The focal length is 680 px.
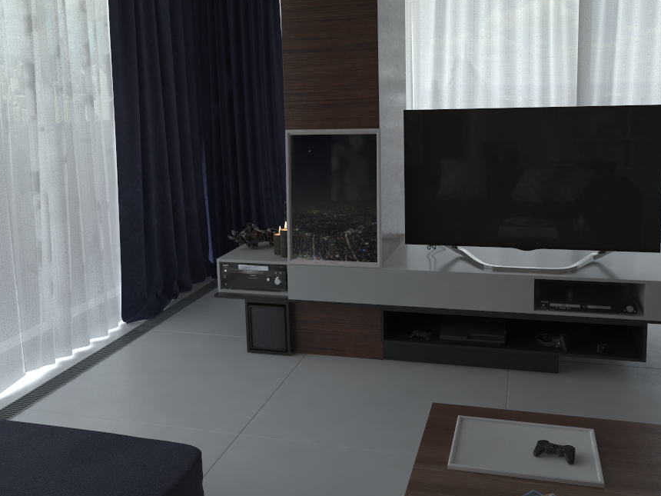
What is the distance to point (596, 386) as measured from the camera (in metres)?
3.22

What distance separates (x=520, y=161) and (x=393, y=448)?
1.52 m

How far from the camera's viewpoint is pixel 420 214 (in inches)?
139

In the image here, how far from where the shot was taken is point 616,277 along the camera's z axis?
317 cm

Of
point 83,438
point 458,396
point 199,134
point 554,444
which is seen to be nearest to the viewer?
point 554,444

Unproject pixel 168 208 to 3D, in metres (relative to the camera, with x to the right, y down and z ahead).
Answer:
(-1.10, -0.27, 4.60)

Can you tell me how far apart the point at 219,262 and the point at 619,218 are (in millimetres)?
2073

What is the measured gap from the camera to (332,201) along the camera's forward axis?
346cm

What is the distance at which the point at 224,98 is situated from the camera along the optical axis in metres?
4.98

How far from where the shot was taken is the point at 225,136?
510cm

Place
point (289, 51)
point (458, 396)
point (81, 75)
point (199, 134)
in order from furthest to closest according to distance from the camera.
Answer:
point (199, 134), point (81, 75), point (289, 51), point (458, 396)

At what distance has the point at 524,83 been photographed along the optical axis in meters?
4.53

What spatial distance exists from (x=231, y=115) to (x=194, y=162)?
0.45 metres

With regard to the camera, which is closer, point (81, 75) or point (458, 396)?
point (458, 396)

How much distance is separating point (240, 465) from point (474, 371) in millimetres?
1338

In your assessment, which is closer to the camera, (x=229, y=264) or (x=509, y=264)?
(x=509, y=264)

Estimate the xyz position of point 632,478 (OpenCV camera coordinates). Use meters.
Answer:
(0.80, 0.61, 1.86)

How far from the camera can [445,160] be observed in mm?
3430

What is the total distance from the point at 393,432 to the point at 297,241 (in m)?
1.14

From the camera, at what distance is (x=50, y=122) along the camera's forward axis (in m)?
3.52

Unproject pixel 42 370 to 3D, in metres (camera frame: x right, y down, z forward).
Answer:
(-1.50, 0.63, 3.60)

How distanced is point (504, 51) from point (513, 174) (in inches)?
59.2

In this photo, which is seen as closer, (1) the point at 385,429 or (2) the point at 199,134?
(1) the point at 385,429
